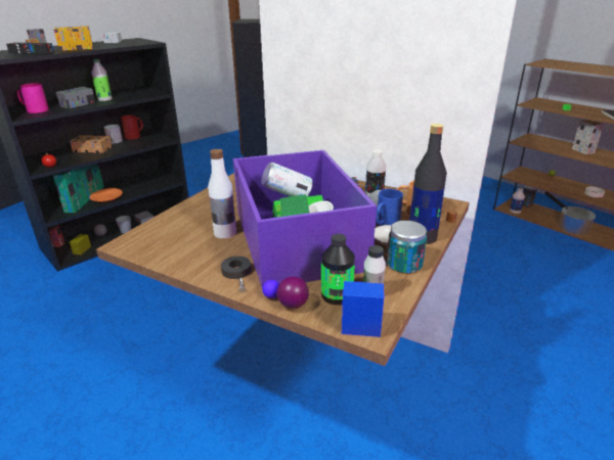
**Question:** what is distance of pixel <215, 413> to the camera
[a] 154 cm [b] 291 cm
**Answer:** a

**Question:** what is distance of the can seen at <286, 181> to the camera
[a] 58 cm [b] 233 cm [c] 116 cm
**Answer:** c

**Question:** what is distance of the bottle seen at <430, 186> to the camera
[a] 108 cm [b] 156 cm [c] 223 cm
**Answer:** a

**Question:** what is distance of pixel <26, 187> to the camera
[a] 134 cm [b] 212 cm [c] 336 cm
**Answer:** b

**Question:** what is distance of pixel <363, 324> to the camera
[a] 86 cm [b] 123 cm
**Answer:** a

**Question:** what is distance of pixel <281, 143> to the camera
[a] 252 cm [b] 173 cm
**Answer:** b

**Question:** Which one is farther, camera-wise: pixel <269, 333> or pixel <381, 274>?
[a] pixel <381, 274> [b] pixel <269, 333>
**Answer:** b

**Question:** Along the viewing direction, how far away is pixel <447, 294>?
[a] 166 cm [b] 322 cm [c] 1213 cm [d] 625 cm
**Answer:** a

